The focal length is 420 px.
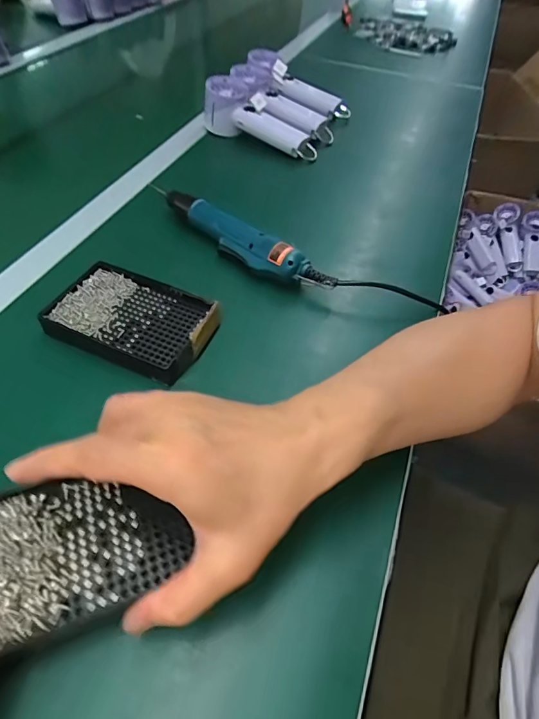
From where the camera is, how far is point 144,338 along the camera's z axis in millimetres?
377

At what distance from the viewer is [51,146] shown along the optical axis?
1.280 m

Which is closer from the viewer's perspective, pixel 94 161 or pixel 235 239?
pixel 235 239

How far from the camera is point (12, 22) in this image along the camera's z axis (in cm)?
102.8

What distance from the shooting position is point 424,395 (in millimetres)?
283

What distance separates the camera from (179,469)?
206mm

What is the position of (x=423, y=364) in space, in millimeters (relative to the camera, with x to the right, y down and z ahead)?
(109, 4, 300)

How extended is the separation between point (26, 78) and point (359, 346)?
120.9cm

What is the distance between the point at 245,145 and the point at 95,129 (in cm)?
85.8

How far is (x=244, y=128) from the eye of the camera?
635mm

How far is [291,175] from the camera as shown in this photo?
26.54 inches

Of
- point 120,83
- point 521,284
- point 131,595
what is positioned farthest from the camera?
point 120,83

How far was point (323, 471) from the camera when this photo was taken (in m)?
0.240

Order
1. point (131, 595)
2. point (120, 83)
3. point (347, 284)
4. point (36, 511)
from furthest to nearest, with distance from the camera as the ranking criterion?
1. point (120, 83)
2. point (347, 284)
3. point (36, 511)
4. point (131, 595)

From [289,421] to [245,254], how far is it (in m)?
0.255

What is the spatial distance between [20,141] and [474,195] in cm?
130.4

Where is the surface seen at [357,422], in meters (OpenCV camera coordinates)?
(0.051, 0.037, 0.249)

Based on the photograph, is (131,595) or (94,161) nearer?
(131,595)

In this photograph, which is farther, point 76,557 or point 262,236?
point 262,236

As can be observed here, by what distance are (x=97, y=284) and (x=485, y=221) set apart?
111.8 cm

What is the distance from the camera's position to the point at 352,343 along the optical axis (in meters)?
0.465

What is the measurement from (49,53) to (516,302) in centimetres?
127.0

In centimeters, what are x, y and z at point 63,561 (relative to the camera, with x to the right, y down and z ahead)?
(-11.6, 11.4, 23.9)
